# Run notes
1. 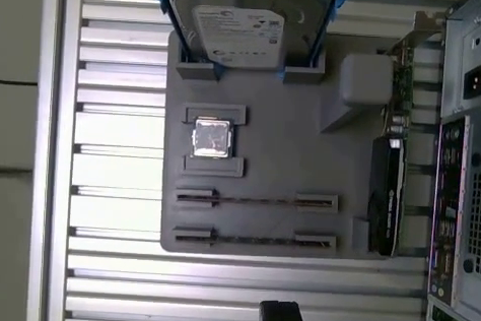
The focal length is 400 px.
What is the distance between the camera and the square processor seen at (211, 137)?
approximately 35.8 centimeters
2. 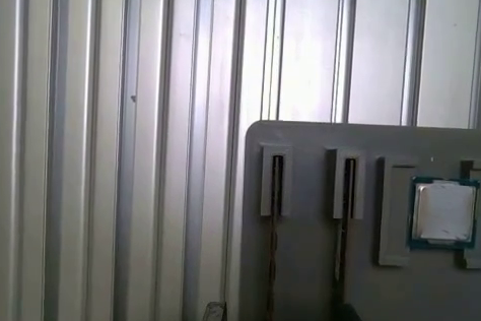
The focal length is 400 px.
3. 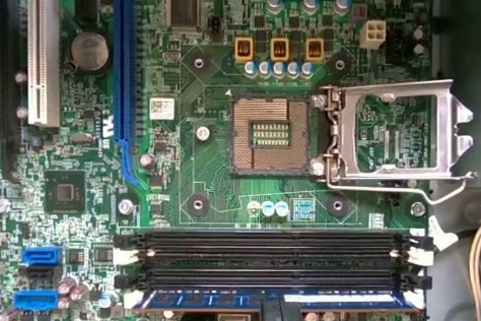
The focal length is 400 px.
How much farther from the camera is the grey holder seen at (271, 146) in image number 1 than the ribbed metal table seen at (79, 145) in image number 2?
14.6 centimeters
